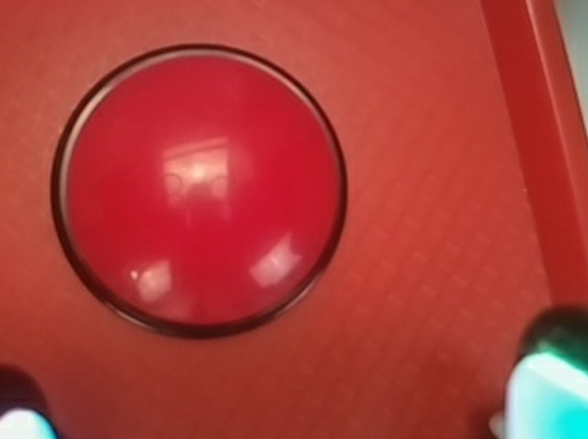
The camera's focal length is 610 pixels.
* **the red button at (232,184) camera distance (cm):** 16
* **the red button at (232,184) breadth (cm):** 8
